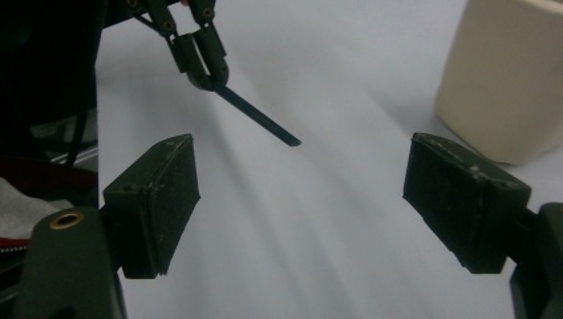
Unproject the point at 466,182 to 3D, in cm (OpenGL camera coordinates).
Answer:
(4.9, -0.6, -7.5)

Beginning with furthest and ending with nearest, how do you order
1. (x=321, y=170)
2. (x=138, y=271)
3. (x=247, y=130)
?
(x=247, y=130), (x=321, y=170), (x=138, y=271)

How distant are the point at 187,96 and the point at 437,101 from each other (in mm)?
241

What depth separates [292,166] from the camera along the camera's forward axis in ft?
0.77

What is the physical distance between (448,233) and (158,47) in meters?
0.41

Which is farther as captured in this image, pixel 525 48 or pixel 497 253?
pixel 525 48

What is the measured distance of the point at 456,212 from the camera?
0.261ft

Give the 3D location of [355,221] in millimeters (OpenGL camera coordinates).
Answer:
(51, -42, -197)

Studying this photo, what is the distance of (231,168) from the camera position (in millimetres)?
243

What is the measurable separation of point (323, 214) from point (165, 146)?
0.459 ft

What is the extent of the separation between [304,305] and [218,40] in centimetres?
17.9

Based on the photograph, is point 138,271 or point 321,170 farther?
point 321,170

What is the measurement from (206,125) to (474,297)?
0.24 metres

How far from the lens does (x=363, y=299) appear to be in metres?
0.17

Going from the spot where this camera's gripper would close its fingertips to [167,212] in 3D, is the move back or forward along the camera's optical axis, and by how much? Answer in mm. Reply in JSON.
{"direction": "back", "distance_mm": 35}

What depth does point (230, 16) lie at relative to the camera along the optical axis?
0.41 metres

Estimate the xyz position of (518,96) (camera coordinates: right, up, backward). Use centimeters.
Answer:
(13.6, 3.6, -16.4)

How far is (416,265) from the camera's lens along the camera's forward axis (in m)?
0.17

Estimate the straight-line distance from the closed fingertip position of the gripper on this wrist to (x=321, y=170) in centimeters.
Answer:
11.7

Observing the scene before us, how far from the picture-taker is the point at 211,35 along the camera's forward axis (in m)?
0.20

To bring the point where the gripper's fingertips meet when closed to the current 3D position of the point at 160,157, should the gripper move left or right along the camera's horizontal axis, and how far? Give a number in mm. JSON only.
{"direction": "left", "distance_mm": 43}

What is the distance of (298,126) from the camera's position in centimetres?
26.0

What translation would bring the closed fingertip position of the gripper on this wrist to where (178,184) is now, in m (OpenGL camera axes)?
(-0.039, -0.001, 0.028)

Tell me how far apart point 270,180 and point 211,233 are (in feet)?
0.19

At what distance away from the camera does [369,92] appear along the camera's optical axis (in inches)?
10.76

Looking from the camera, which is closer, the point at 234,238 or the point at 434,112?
the point at 234,238

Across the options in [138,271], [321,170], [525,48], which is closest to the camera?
[138,271]
